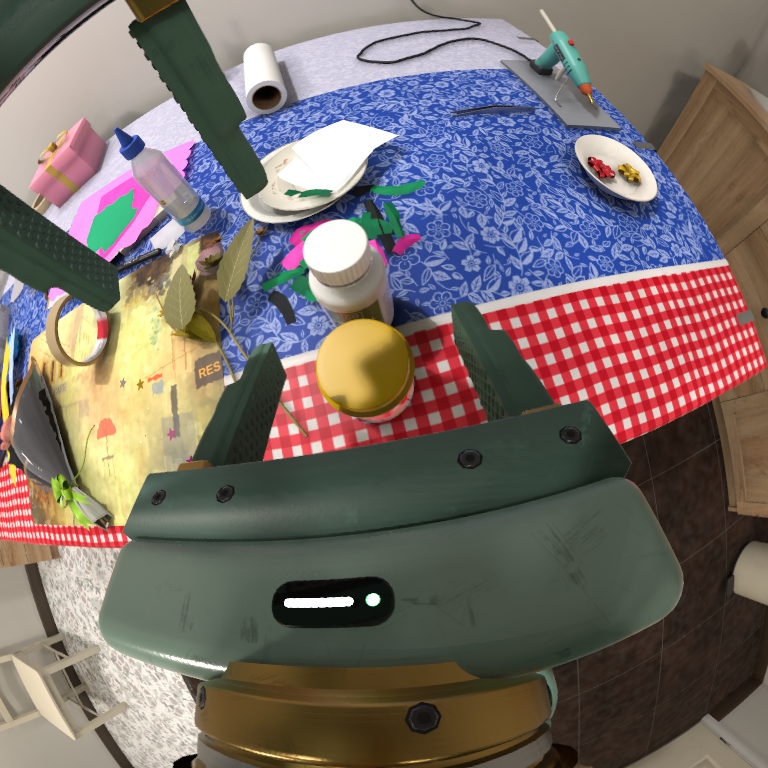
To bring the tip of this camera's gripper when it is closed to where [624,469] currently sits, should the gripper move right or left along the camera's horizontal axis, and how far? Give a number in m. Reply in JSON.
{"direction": "right", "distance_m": 0.053}

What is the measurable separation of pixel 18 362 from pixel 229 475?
0.67 meters

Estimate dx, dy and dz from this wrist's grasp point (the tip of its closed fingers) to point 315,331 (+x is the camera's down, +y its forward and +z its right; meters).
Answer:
(-0.025, 0.126, -0.048)

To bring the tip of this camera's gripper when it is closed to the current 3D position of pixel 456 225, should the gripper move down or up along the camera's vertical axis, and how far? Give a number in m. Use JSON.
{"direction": "up", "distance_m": 0.127}

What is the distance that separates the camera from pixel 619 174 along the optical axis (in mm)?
272

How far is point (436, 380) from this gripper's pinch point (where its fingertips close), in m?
0.12

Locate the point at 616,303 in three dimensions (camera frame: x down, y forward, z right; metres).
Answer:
(-0.074, 0.253, 0.213)

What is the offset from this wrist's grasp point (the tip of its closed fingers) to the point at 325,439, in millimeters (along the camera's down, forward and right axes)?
(63, 107, -36)

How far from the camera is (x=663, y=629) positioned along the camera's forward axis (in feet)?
2.40

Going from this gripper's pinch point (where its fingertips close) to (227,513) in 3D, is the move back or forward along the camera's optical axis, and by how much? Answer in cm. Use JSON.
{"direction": "back", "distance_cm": 9.2}

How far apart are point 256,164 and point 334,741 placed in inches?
5.24

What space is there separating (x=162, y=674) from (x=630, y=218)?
206.5 cm

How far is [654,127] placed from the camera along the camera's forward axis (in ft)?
2.40

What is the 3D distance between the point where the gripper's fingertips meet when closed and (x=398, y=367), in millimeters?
47

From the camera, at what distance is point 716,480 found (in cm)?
82.2

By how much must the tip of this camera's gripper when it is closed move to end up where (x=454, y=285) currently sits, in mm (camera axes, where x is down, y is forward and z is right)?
(-63, 121, 69)

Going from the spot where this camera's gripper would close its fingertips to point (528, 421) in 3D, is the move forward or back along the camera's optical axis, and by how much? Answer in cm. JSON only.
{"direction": "back", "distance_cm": 8.8}

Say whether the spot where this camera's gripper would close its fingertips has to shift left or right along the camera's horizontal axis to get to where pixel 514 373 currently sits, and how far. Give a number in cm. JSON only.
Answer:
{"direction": "right", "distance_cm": 4.8}

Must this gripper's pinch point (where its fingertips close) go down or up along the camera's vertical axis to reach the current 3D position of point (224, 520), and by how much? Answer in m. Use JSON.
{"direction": "down", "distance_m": 0.047}

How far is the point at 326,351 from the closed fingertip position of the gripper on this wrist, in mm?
55
